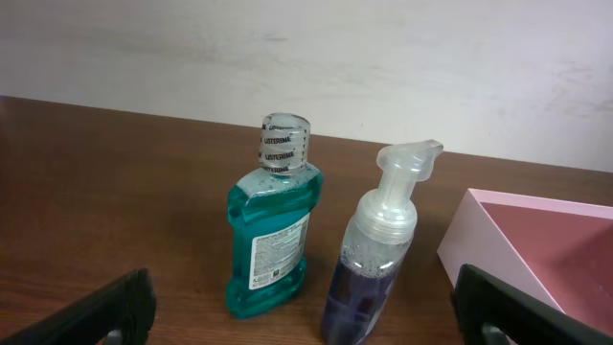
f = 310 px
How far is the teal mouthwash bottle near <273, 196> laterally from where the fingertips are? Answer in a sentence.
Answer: To be in line with the teal mouthwash bottle near <273, 196>, the fingertips should slide 2.2 cm left.
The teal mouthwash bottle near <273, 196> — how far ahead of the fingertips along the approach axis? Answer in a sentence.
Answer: The teal mouthwash bottle near <273, 196> lies ahead of the gripper tips, along the gripper axis, by 10.6 cm.
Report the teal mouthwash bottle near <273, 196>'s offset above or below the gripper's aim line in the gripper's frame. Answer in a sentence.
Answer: The gripper's vertical error to the teal mouthwash bottle near <273, 196>, expressed in its own frame, is 3.2 cm down.
